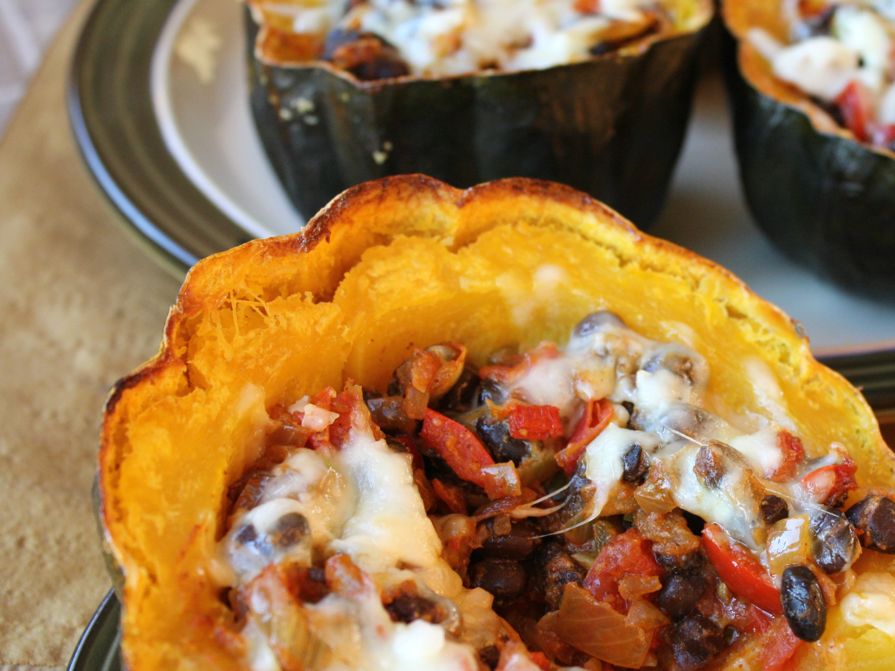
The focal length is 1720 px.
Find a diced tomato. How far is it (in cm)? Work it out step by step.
Pixel: (467, 455)
Edge pixels: (425, 419), (515, 494)
Span in pixels = √((515 − 425)² + (494 − 419)²) = 117 px
Real span ≈ 1.8 cm
Distance = focal length × real span / span in pixels = 1720 × 1.8 / 117 = 26.5 cm
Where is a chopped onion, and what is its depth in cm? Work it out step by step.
Pixel: (600, 630)
Edge pixels: (560, 604), (645, 659)
Span in pixels = √((645 − 560)² + (659 − 604)²) = 101 px
Real span ≈ 1.5 cm
Distance = focal length × real span / span in pixels = 1720 × 1.5 / 101 = 25.5 cm
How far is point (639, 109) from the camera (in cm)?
37.1
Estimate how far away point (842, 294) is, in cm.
39.4
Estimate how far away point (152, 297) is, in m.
0.378
